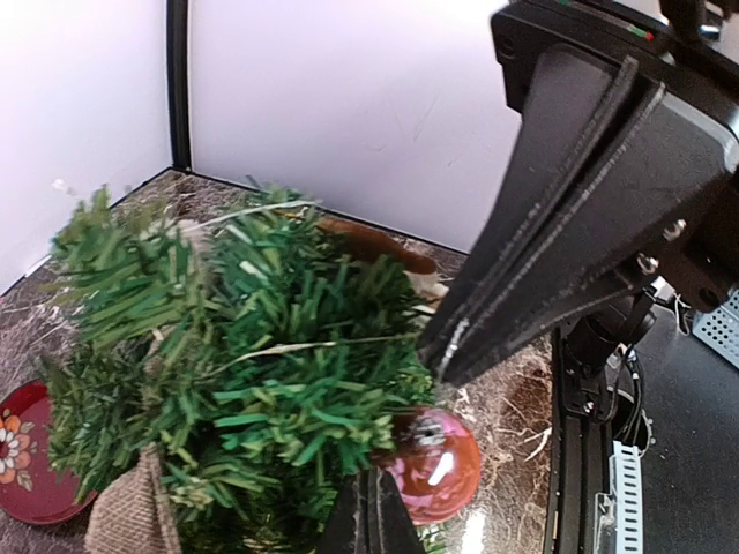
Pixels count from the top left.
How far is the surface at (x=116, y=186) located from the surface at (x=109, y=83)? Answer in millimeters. 183
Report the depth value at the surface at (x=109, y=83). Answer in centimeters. 49.1
